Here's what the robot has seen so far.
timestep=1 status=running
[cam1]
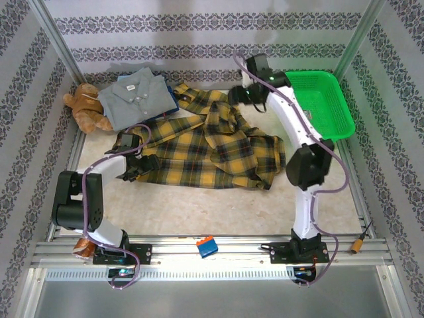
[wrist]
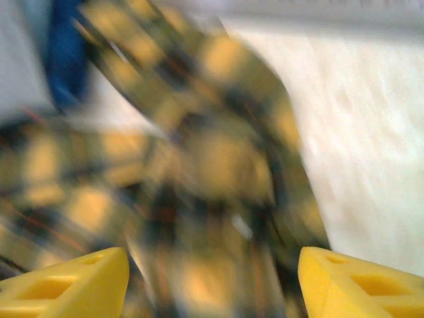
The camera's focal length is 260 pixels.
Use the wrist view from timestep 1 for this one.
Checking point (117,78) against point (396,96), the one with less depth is point (396,96).
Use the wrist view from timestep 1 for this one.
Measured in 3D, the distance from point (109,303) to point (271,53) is 0.33 metres.
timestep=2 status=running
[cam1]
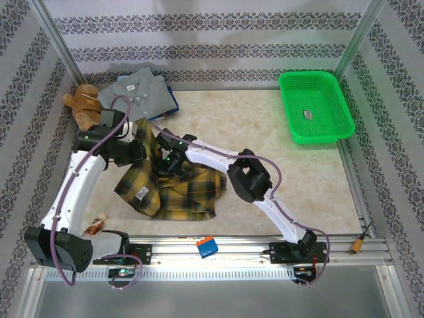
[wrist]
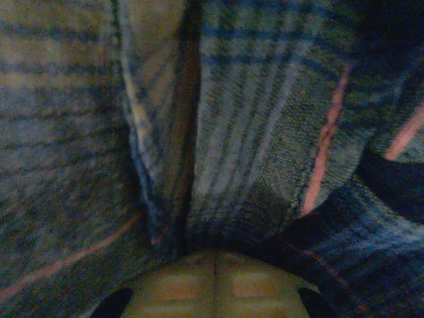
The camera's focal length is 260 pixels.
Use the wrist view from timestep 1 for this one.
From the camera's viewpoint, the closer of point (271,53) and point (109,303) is point (109,303).
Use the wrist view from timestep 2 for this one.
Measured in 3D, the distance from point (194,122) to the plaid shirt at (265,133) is 0.02 metres.
